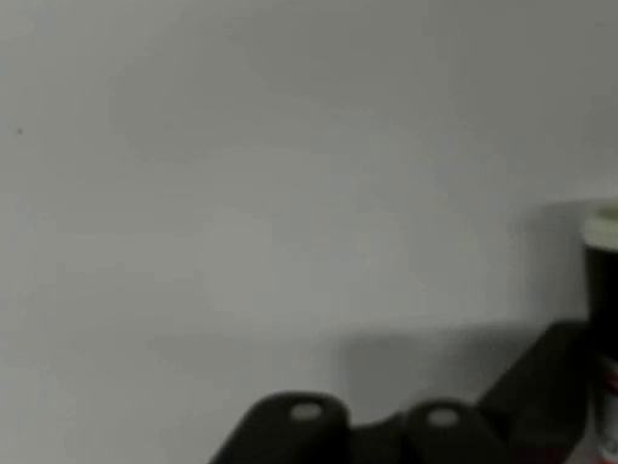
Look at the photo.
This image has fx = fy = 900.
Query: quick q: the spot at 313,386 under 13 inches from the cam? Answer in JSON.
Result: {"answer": true}
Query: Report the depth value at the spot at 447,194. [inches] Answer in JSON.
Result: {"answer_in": 6.0}
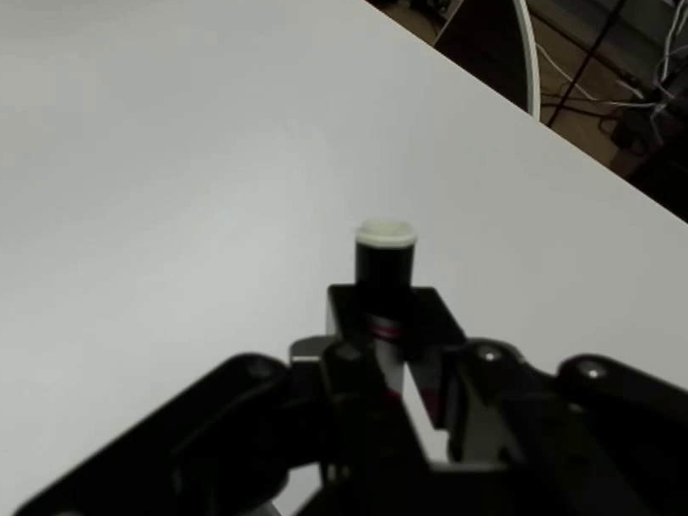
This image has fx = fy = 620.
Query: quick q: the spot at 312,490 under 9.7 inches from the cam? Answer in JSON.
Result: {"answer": false}
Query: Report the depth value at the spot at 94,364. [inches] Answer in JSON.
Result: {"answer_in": 13.8}
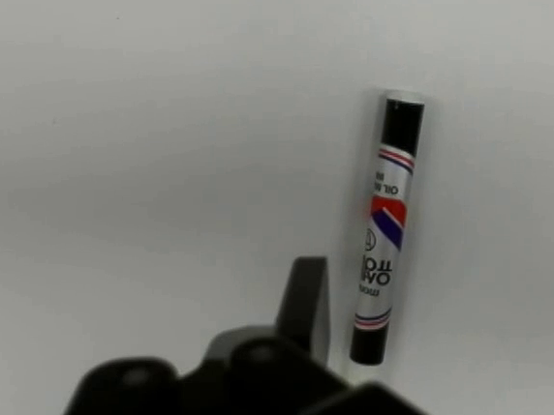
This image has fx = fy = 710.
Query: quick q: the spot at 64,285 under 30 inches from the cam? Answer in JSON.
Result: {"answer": true}
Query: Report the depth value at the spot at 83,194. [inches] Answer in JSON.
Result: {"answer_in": 11.9}
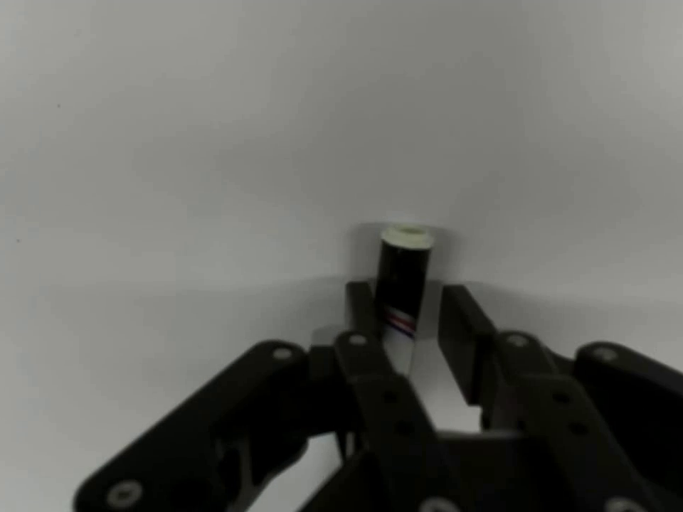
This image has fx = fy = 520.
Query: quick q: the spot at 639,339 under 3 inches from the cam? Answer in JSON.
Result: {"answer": false}
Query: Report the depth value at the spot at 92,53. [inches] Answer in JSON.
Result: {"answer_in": 6.1}
